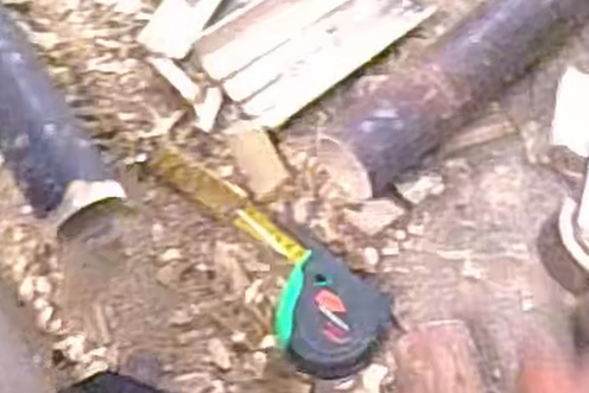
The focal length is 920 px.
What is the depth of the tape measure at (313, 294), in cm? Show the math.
Opposite edges: (145, 160), (385, 340)
Actual size ≈ 23.1 cm
Size in pixels = √((385 − 145)² + (340 − 160)²) = 300 px
Depth = focal length × actual size ÷ size in pixels = 920 × 23.1 ÷ 300 = 70.8 cm
